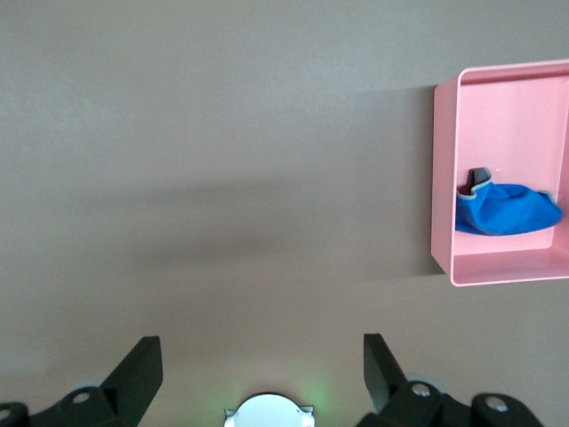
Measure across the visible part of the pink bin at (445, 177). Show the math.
Actual size ≈ 32.4 cm
Edge pixels: (499, 66), (499, 283)
Apparent size = 283 - 66 = 217 px
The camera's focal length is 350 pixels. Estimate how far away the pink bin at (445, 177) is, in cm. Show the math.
Depth = focal length * actual size / apparent size = 350 * 32.4 / 217 = 52.3 cm
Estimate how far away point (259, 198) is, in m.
0.608
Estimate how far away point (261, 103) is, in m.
0.568
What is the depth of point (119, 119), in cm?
57.6
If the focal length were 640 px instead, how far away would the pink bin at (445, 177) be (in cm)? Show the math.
Depth = focal length * actual size / apparent size = 640 * 32.4 / 217 = 95.6 cm
